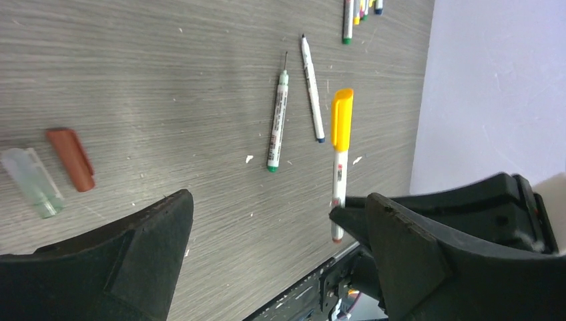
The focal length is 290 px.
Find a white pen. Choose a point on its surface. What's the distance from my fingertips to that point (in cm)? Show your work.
Where the fingertips would meet: at (278, 197), depth ≈ 14.9 cm
White pen: at (309, 68), depth ≈ 32.7 cm
Ahead = object depth - fingertip depth = 32.7 - 14.9 = 17.8 cm
Right of the fingertips ≈ 3.3 cm
Down from the fingertips ≈ -12.4 cm
Straight-line distance = √(ahead² + right² + down²) = √(17.8² + 3.3² + (-12.4)²) = 21.9 cm
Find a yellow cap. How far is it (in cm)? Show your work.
Pixel: (342, 103)
Opposite edges: (338, 151), (343, 89)
Size in the image = √((343 - 338)² + (151 - 89)²) = 62 px
Real size ≈ 4.1 cm
Depth = focal length × real size / size in the image = 290 × 4.1 / 62 = 19.2 cm
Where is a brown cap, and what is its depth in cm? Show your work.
Pixel: (63, 138)
Opposite edges: (58, 129), (91, 188)
Size in the image = √((91 - 58)² + (188 - 129)²) = 68 px
Real size ≈ 4.1 cm
Depth = focal length × real size / size in the image = 290 × 4.1 / 68 = 17.5 cm
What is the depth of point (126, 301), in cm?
8.6
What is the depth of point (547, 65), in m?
0.514
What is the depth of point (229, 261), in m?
0.301
